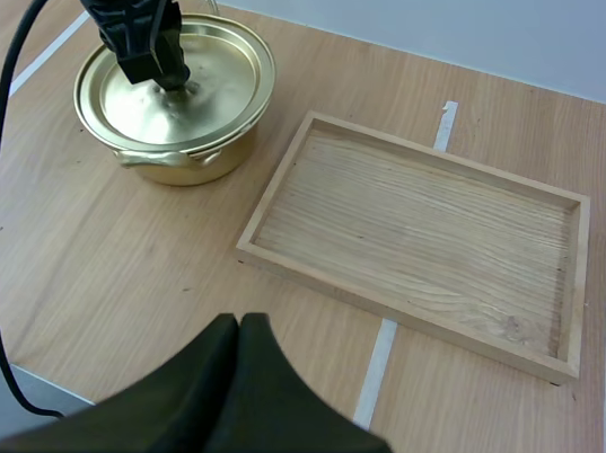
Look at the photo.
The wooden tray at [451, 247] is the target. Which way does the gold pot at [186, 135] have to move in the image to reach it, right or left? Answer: Right
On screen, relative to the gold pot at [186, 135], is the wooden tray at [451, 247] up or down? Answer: Down
